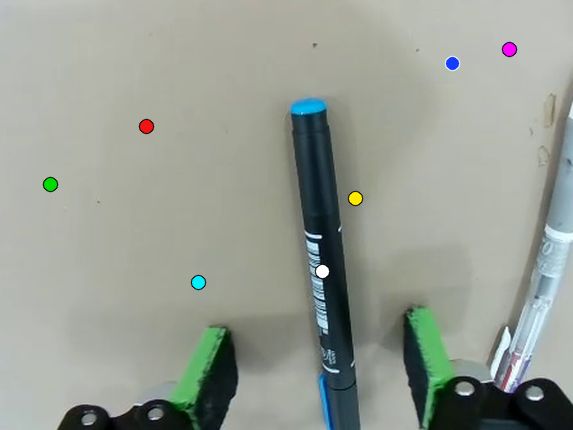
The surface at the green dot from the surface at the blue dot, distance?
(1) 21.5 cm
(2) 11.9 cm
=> (2)
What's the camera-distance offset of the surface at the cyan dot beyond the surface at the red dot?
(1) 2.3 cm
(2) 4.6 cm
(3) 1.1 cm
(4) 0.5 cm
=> (1)
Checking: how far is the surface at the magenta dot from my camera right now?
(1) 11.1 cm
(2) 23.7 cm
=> (1)
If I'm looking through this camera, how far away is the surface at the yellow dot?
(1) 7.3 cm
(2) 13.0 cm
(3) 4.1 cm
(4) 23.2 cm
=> (2)
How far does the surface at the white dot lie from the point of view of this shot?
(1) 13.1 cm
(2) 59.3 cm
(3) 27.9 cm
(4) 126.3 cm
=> (1)
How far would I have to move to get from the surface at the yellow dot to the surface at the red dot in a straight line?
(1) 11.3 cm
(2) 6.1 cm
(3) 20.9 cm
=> (2)
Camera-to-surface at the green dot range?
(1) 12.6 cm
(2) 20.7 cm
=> (1)
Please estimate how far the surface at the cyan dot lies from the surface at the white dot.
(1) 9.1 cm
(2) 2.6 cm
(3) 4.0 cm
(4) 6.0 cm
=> (3)
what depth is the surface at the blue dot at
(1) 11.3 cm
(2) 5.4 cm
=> (1)
